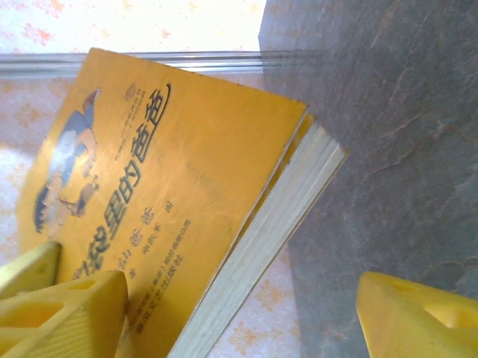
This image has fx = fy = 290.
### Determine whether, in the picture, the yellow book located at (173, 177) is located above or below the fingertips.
above

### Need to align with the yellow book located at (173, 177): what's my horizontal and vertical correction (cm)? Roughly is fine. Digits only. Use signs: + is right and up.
(-2, +3)

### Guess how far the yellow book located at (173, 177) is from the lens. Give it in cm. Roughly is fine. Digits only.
9

